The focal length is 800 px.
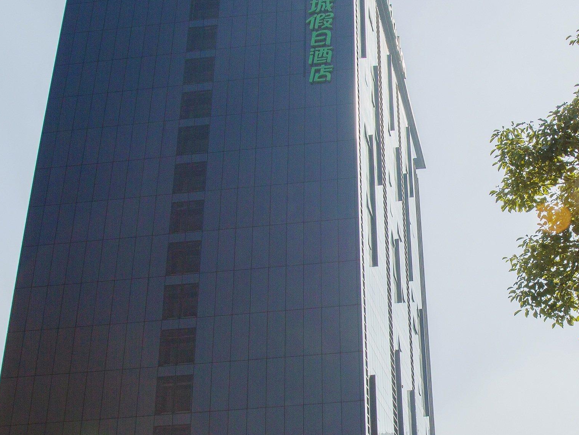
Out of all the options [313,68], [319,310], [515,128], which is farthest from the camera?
[313,68]

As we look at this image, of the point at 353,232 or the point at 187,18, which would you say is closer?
the point at 353,232

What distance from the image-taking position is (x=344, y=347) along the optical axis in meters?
47.8

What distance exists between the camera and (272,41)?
60.3m

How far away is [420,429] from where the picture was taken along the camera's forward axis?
69.3 meters

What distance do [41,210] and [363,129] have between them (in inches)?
880

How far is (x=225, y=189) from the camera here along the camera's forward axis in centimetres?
5571

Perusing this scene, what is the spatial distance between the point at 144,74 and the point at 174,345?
21068 mm

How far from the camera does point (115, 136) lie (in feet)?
197

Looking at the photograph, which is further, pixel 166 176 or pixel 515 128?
pixel 166 176

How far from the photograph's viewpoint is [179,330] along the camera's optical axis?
2033 inches

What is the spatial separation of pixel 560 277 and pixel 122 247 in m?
46.9

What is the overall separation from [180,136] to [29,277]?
13.3 metres

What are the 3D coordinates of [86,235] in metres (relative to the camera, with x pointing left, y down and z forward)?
(12.89, 1.28, 56.95)

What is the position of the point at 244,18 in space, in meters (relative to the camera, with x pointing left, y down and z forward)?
(2.99, -14.58, 61.91)

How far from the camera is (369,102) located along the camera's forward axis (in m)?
64.1

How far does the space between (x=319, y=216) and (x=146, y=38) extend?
818 inches

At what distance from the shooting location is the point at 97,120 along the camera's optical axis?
61077 millimetres

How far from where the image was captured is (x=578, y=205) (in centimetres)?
1090

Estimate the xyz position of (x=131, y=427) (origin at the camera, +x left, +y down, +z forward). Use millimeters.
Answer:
(8939, 12271, 49511)

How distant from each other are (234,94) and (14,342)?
21486 mm

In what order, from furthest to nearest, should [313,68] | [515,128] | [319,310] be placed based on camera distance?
[313,68] > [319,310] > [515,128]

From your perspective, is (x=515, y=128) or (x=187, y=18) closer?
(x=515, y=128)
